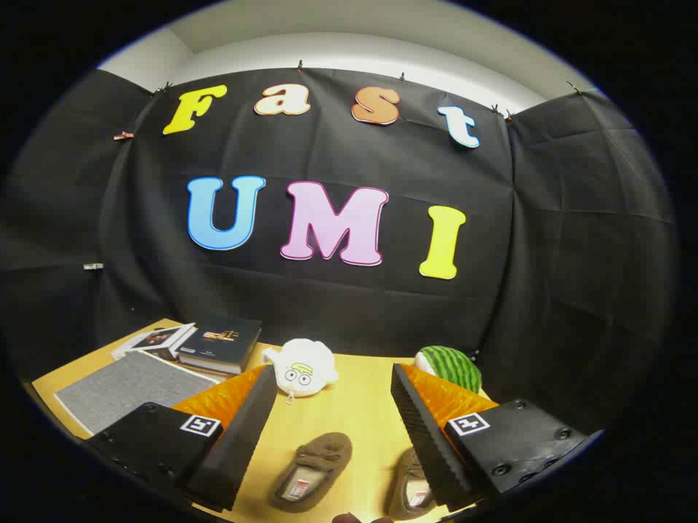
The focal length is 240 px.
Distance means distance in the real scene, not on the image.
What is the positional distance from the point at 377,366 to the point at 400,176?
0.771 metres

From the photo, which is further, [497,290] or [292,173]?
[497,290]

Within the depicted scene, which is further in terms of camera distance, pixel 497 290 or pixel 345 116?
pixel 497 290

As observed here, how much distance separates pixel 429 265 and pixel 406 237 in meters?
0.155

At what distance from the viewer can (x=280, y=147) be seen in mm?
770

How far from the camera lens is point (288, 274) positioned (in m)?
0.831

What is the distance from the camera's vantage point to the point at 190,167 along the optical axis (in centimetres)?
73.3

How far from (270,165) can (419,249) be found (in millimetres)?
659

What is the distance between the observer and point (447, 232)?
87.9 centimetres

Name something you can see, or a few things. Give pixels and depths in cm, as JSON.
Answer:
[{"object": "wooden table", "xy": [347, 414], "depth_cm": 44.2}, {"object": "watermelon-patterned ball", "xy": [450, 367], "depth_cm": 47.2}, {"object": "open booklet", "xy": [156, 340], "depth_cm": 46.2}, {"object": "white plush toy", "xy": [303, 369], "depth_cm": 50.1}, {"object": "dark book", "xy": [225, 343], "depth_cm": 51.1}]

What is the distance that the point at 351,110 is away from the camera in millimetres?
786

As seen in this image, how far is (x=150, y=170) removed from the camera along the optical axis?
69.8 centimetres

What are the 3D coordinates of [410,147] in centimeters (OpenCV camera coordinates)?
(24.9, -52.6, 83.2)

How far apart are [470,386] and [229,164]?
110.0 cm

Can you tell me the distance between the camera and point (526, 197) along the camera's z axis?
83.9 centimetres

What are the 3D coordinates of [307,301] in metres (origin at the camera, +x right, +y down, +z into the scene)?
(-0.149, 0.168, 0.848)

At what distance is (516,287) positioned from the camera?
33.71 inches
